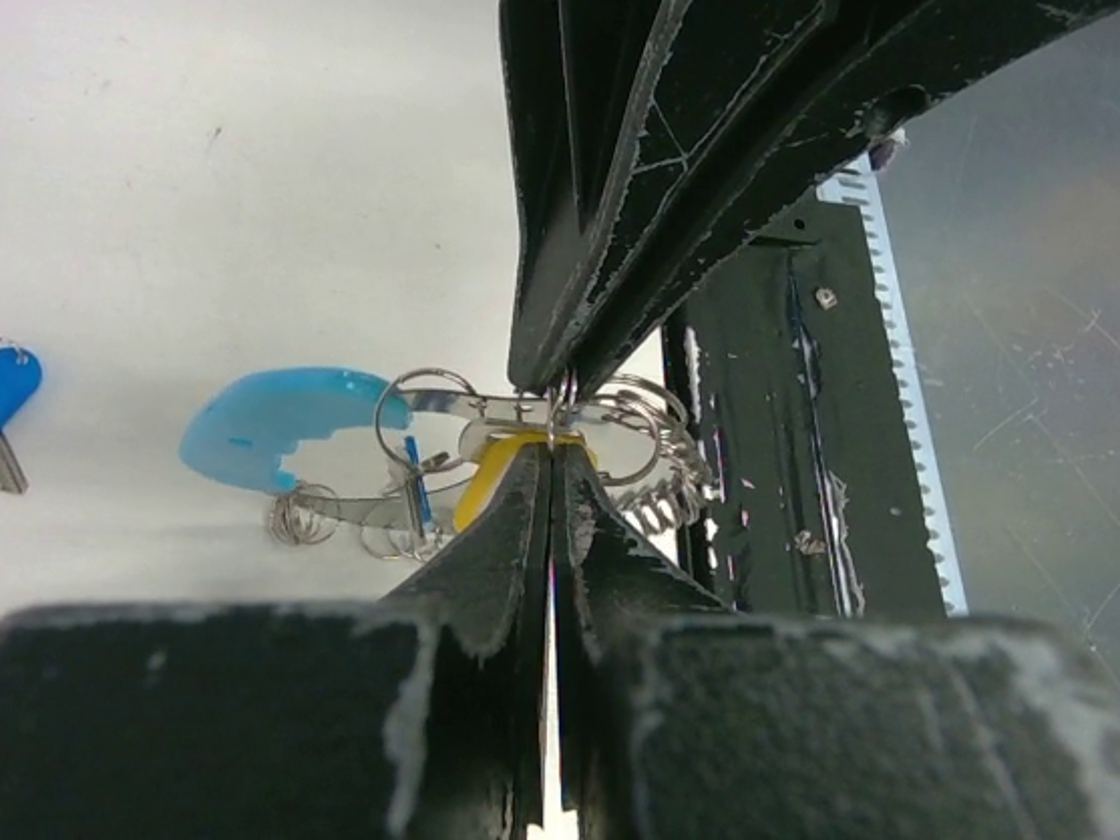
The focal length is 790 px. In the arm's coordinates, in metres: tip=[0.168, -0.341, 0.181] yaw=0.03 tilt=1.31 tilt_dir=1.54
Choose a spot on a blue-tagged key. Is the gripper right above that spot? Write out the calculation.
Blue-tagged key: pixel (3, 378)
Where the gripper would land: (451, 585)
Offset right in the picture ~ -0.164 m
Offset up in the picture ~ 0.064 m
Picture right, in the arm's axes = (cos(yaw), sin(yaw)) = (cos(0.03), sin(0.03)) = (1.000, 0.030)
Picture up, in the arm's axes = (-sin(yaw), cos(yaw)) = (-0.030, 1.000)
Move = offset right * picture right + offset up * picture up = -0.164 * (1.000, 0.030) + 0.064 * (-0.030, 1.000) = (-0.166, 0.059) m
New position = tip + move = (0.168, -0.341) + (-0.166, 0.059) = (0.002, -0.282) m
Distance to move = sqrt((-0.166)**2 + 0.059**2) = 0.176 m
Lined up (within 0.02 m)? 0.176 >= 0.02, so no
